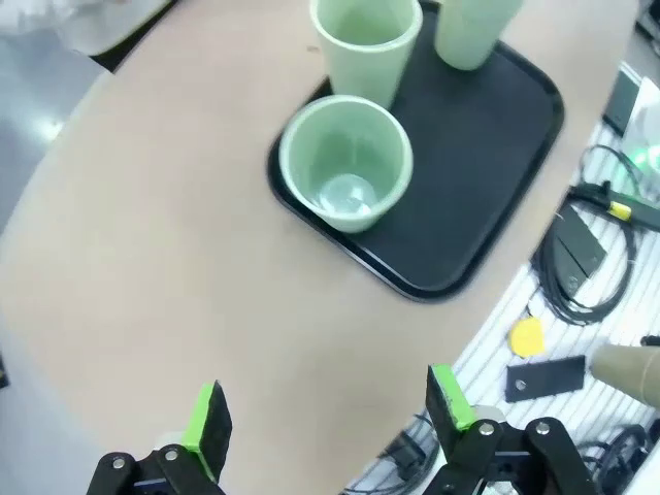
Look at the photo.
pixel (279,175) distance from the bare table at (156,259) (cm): 17.9
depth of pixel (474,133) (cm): 40.2
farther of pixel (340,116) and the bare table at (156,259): bare table at (156,259)
